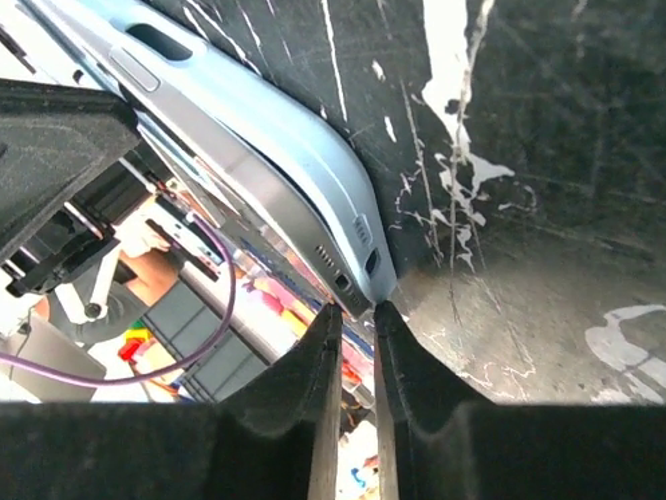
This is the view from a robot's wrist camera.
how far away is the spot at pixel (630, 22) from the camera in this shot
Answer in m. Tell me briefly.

Roughly 0.036 m from the viewpoint.

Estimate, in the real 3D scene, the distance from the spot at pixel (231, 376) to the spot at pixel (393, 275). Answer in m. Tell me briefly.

About 2.501 m.

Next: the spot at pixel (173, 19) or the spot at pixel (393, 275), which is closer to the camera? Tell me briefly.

The spot at pixel (173, 19), by the look of it.

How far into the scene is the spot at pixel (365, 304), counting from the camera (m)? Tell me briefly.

It's about 0.142 m away.

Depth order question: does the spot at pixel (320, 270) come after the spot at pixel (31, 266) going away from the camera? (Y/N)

N

